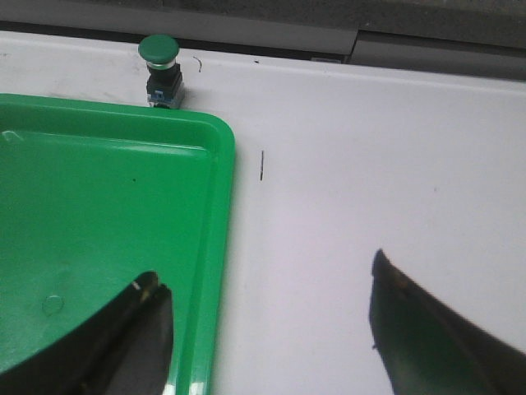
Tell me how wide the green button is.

3.6cm.

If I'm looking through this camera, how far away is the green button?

38.5cm.

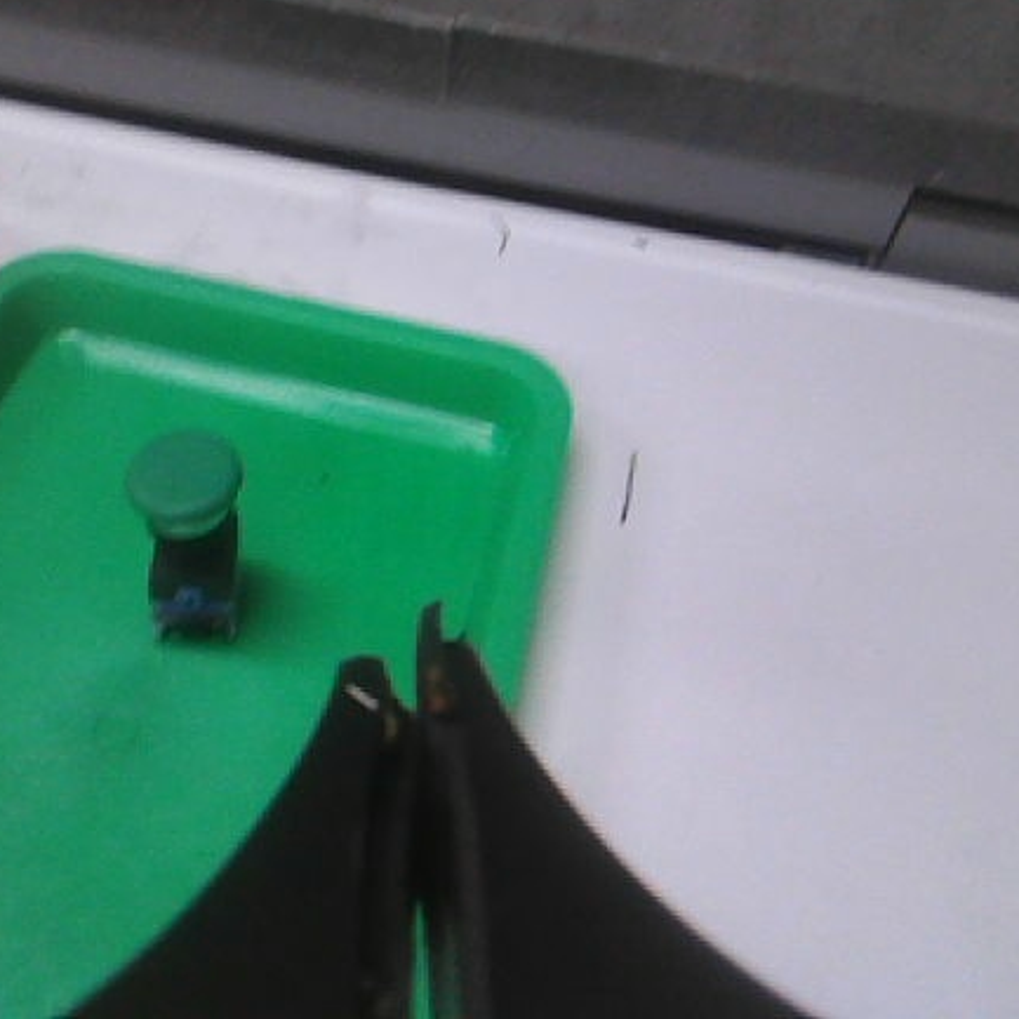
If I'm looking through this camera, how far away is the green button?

37.8cm.

